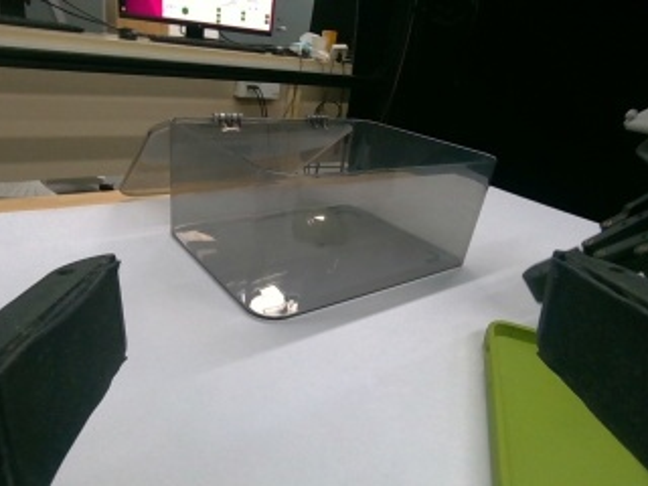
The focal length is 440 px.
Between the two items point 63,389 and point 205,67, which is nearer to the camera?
point 63,389

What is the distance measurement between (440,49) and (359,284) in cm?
138.8

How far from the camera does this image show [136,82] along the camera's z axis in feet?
4.314

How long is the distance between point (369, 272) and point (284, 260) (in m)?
0.080

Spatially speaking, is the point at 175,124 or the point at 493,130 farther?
the point at 493,130

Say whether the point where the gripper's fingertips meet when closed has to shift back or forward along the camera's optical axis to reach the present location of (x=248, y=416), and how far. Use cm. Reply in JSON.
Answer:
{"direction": "forward", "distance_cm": 9.3}

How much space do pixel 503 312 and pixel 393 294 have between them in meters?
0.081

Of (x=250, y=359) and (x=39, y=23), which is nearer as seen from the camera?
(x=250, y=359)

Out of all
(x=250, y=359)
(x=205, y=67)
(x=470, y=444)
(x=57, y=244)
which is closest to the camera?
(x=470, y=444)

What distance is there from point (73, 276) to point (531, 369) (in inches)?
10.55

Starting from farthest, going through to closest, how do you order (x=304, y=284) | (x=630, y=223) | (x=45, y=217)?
(x=45, y=217), (x=630, y=223), (x=304, y=284)

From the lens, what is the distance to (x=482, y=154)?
381 mm

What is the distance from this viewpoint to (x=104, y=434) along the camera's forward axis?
18.1cm

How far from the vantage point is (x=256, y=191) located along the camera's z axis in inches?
9.69

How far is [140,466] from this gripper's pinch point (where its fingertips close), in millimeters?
126

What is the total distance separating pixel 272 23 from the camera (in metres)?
1.792

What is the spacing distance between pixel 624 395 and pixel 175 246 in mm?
329

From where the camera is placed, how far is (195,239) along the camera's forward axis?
329 millimetres

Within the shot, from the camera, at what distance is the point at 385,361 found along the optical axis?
10.34 inches

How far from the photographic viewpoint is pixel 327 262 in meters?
0.286

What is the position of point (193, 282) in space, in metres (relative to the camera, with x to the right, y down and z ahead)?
(-0.094, 0.028, 0.307)

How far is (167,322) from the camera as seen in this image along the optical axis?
10.24 inches

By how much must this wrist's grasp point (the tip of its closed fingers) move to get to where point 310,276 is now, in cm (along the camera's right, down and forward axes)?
(-0.9, 1.5, 17.0)

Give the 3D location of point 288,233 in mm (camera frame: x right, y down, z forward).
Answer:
(-21, -5, 257)

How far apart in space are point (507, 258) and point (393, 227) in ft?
0.603

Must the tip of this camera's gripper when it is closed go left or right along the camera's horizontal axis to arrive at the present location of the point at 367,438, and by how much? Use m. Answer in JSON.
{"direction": "right", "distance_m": 0.020}

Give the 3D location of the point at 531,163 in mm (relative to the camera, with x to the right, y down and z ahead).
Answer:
(577, -224, 1281)
